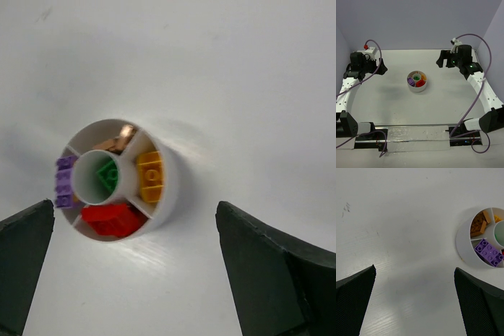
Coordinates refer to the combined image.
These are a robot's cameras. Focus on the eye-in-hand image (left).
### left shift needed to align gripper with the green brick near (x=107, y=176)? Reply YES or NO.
YES

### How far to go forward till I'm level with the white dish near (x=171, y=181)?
About 12.0cm.

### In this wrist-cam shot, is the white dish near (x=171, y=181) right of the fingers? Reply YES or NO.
YES

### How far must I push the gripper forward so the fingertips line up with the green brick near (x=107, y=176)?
About 14.0cm along the axis.

